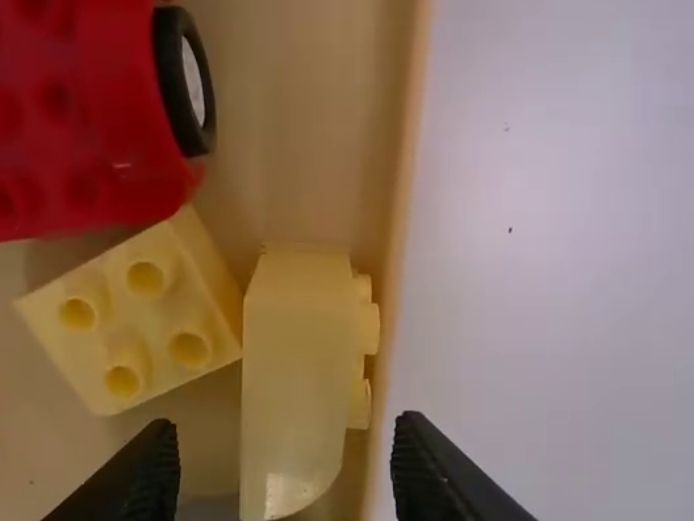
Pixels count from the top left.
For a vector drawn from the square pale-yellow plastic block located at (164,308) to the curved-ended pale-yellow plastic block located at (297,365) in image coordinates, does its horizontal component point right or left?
Right
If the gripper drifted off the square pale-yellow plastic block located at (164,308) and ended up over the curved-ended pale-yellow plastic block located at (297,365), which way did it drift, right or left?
Right
